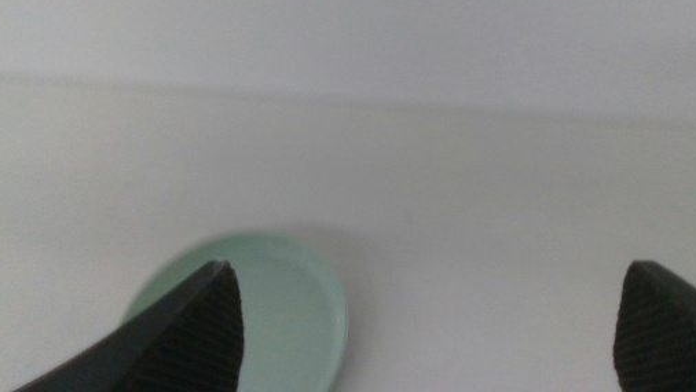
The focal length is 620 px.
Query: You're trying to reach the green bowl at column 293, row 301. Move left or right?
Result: left
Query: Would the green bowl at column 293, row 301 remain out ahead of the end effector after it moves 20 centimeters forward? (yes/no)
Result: yes
